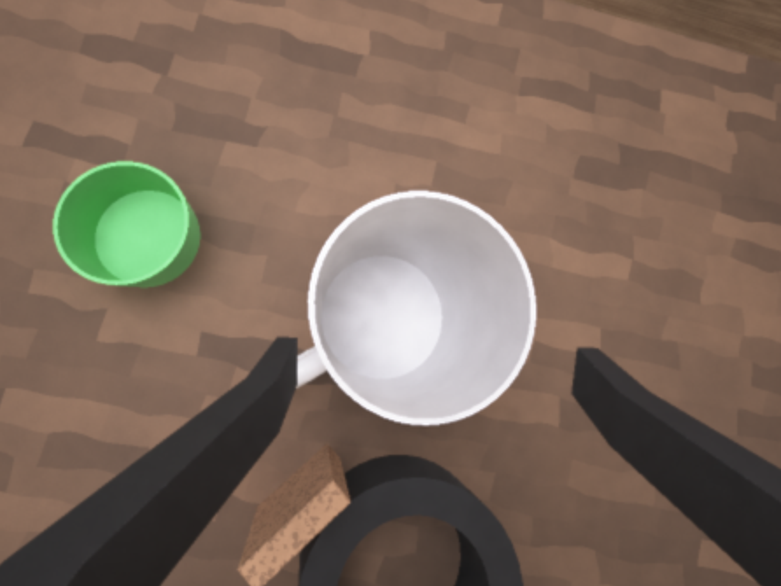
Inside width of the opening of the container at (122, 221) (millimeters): 62 millimeters
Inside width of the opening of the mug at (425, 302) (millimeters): 86 millimeters
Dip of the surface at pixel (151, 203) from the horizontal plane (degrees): 0 degrees
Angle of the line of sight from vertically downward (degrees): 11 degrees
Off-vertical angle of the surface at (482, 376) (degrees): 1 degree
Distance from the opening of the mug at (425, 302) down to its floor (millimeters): 114 millimeters
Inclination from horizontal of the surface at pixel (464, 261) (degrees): 88 degrees
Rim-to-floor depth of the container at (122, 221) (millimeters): 38 millimeters
